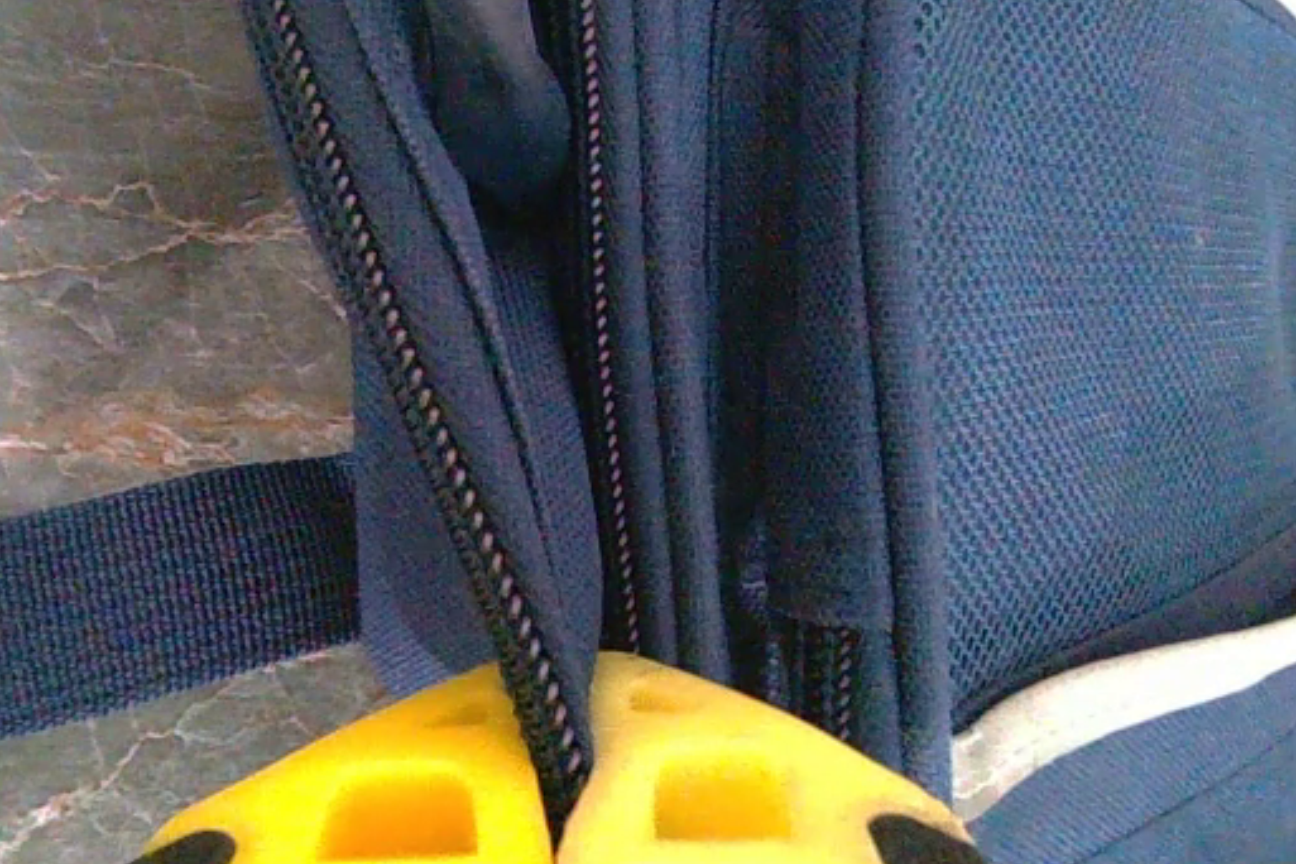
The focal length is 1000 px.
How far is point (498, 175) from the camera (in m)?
0.097
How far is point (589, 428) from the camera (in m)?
0.101
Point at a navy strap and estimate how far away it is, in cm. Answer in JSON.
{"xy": [18, 625], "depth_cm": 12.3}
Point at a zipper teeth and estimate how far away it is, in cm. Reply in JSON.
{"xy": [559, 754], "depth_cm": 7.1}
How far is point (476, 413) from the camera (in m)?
0.077
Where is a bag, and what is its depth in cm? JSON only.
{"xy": [827, 140], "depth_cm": 10.9}
